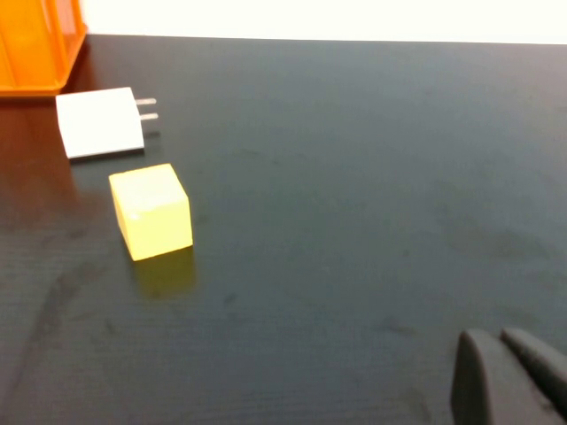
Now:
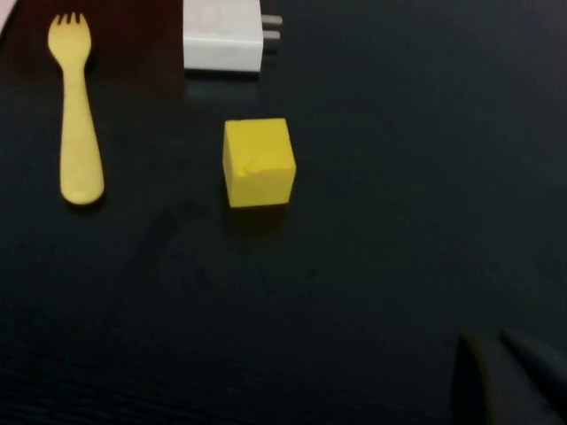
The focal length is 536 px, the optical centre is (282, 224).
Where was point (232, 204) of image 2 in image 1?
[135, 258]
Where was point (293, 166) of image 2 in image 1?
[186, 199]
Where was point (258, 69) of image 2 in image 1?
[142, 145]
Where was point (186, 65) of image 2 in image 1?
[69, 156]
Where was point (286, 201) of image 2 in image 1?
[191, 243]
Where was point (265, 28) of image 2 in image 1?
[142, 111]
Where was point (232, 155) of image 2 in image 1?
[121, 201]
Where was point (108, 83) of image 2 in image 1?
out of view
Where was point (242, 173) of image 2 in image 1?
[134, 215]
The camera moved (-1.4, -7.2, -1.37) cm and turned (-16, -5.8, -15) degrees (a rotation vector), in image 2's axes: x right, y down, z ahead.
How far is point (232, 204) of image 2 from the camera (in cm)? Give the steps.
Match in image 1: (135, 258)
Lens distortion: small
Corrected for the turn = (135, 258) rotated by (16, 5.8, 15) degrees = (204, 76)
Disparity in y = 76 - 204 = -128 px
Pixels from centre = 76 - 224 = -148 px
Depth = (focal length * move down - pixels from centre * move ahead) / disparity = (536 * (-7.2) - (-148) * (-1.37)) / (-128) = (-3859.2 - 202.76) / (-128) = -4061.96 / (-128) = 31.7 cm
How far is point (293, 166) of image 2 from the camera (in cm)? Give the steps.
Match in image 1: (186, 199)
Lens distortion: small
Corrected for the turn = (186, 199) rotated by (16, 5.8, 15) degrees = (267, 27)
Disparity in y = 27 - 166 = -139 px
Pixels from centre = 27 - 224 = -197 px
Depth = (focal length * move down - pixels from centre * move ahead) / disparity = (536 * (-7.2) - (-197) * (-1.37)) / (-139) = (-3859.2 - 269.89) / (-139) = -4129.09 / (-139) = 29.7 cm
